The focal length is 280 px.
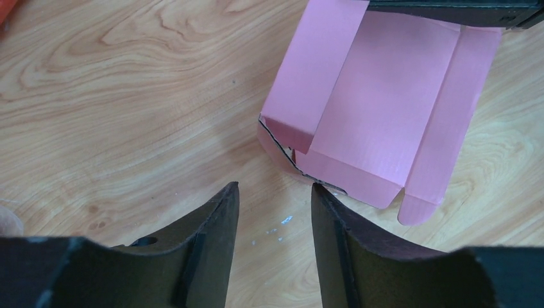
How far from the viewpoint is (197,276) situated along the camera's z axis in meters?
0.072

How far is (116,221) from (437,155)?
20.9cm

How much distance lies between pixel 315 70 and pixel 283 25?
0.320 feet

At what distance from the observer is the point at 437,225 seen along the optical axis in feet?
0.654

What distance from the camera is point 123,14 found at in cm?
18.1

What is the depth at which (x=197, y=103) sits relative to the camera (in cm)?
18.5

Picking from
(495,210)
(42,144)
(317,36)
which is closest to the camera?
(317,36)

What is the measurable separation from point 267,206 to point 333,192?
1.86 inches

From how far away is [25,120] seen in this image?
0.569 ft

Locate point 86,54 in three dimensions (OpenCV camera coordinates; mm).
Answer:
(-124, -67, 178)

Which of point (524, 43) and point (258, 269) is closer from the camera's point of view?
point (258, 269)

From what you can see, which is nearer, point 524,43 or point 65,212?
point 65,212

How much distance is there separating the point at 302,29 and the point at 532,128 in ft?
0.690

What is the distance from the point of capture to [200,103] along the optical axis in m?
0.185

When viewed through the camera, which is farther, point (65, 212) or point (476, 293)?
point (65, 212)

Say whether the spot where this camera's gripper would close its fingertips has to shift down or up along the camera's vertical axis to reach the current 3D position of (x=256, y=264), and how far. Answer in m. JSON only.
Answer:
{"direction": "down", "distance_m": 0.055}

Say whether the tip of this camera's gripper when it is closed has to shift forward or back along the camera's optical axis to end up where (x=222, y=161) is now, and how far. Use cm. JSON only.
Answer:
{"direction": "forward", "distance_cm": 3.6}

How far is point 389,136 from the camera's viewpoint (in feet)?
0.603

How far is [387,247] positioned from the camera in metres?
0.072

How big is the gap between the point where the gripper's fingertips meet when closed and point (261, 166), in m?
0.041

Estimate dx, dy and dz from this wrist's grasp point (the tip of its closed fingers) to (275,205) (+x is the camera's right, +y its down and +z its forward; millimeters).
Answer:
(0, 15, 39)

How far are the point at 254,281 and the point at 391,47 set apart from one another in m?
0.184

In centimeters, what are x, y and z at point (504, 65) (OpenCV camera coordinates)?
(17.3, -6.9, 20.9)

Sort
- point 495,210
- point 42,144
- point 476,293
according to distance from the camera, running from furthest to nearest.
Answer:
1. point 495,210
2. point 42,144
3. point 476,293

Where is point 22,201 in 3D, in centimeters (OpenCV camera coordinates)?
(-16.0, 2.8, 17.2)

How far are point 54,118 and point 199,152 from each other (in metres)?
0.094

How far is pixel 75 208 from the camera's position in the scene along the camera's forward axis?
17.5cm
